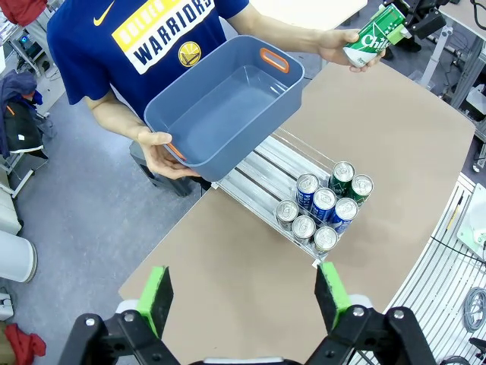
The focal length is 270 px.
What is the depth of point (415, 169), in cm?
71.0
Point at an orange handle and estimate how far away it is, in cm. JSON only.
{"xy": [284, 68], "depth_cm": 52.4}
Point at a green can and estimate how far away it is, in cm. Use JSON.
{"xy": [385, 30], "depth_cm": 35.2}
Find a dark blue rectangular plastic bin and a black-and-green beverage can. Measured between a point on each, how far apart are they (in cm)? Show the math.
Dark blue rectangular plastic bin: at (230, 102), depth ≈ 58.8 cm
Black-and-green beverage can: at (343, 171), depth ≈ 60.1 cm
Difference in the image plane ≈ 30.0 cm
Depth difference = 60.1 - 58.8 = 1.3 cm
Total distance = √(difference in the image plane² + depth difference²) = √(30.0² + 1.3²) = 30.0 cm
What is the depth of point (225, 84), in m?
0.605
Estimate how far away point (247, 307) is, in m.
0.658
